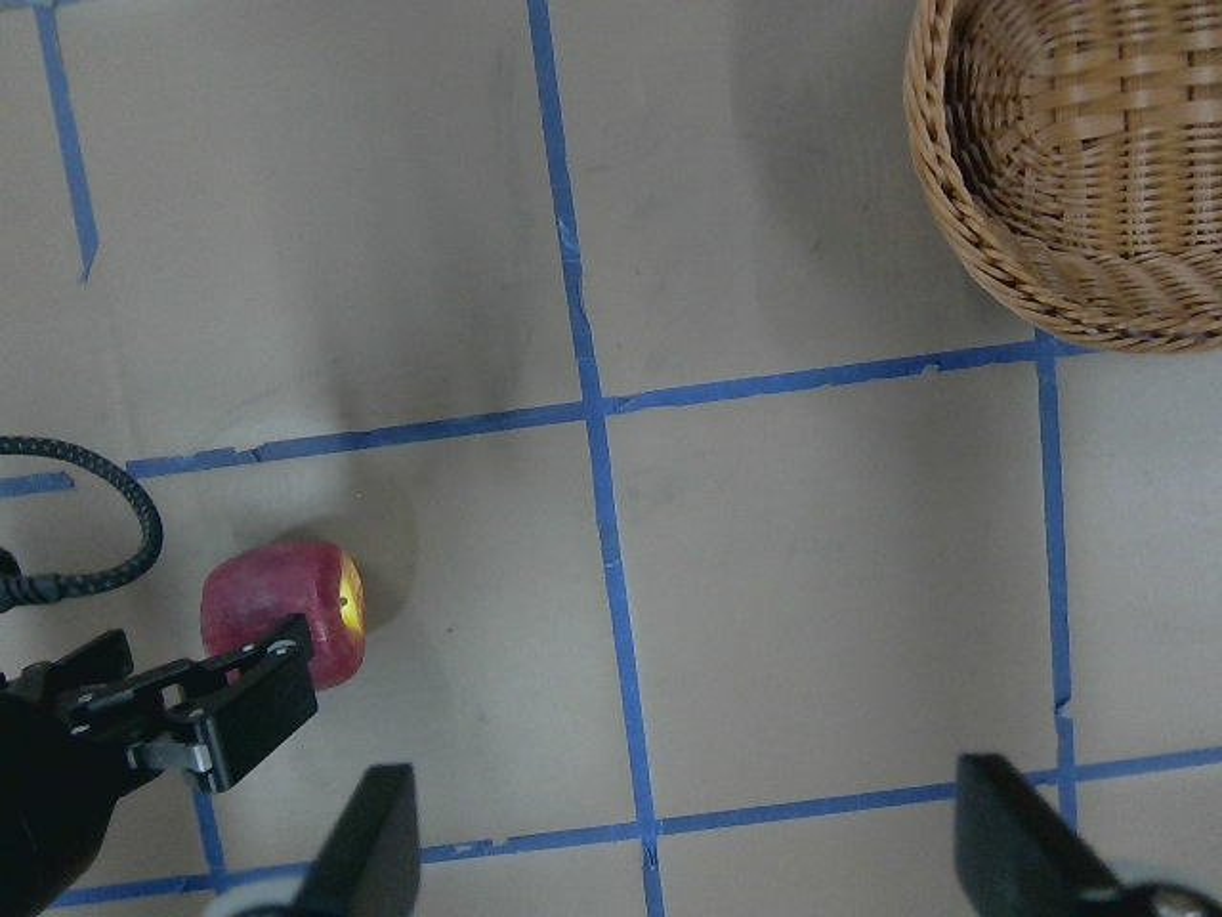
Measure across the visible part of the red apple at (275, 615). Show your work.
Actual size ~ 7.4 cm
Edges: (201, 615), (363, 615)
Apparent size = 363 - 201 = 162 px
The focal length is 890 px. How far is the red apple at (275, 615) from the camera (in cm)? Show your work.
Distance from the camera = focal length * actual size / apparent size = 890 * 7.4 / 162 = 40.7 cm
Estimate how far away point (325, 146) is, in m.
0.440
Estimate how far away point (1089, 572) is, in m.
0.475
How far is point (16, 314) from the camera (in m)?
0.454
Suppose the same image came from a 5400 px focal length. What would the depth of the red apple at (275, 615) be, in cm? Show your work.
Distance from the camera = focal length * actual size / apparent size = 5400 * 7.4 / 162 = 246.7 cm
